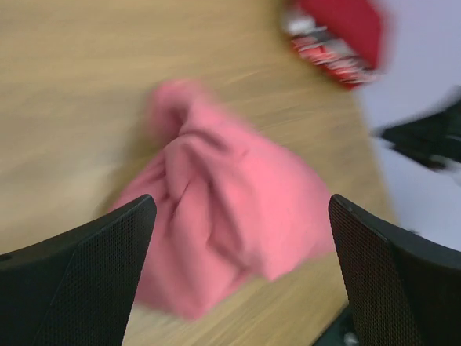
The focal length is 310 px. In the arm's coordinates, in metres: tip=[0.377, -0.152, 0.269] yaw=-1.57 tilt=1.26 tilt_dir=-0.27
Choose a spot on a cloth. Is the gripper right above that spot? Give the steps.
Cloth: pixel (243, 205)
Where the gripper would land: (94, 228)
Offset right in the picture: about 0.117 m
Offset up in the picture: about 0.024 m
Picture right, in the arm's axes = (cos(yaw), sin(yaw)) = (cos(-1.57), sin(-1.57)) = (0.001, -1.000)
Picture up, in the arm's axes = (-sin(yaw), cos(yaw)) = (1.000, 0.001)
Move = offset right * picture right + offset up * picture up = 0.117 * (0.001, -1.000) + 0.024 * (1.000, 0.001) = (0.024, -0.117) m
Goal = tip + move = (0.377, -0.152) + (0.024, -0.117) = (0.401, -0.269) m
Length of the move = sqrt(0.024^2 + (-0.117)^2) = 0.119 m
Lined up (within 0.02 m)? 0.119 >= 0.02, so no
